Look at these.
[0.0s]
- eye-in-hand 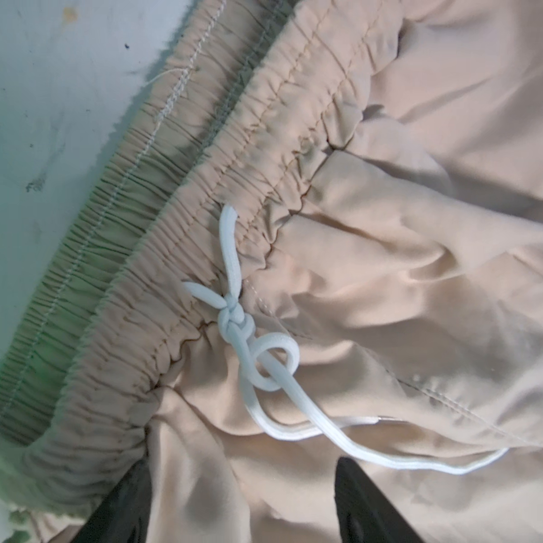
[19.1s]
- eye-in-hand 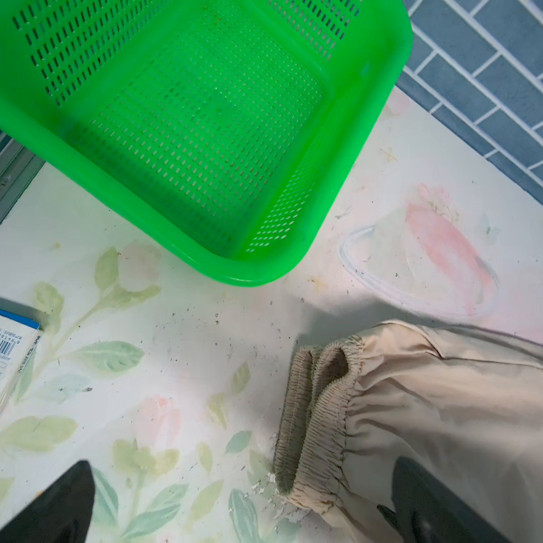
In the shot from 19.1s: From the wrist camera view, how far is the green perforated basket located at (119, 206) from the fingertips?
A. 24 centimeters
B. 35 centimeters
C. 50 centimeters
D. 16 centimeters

D. 16 centimeters

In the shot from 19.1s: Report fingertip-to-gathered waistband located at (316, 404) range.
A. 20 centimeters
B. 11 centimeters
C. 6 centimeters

A. 20 centimeters

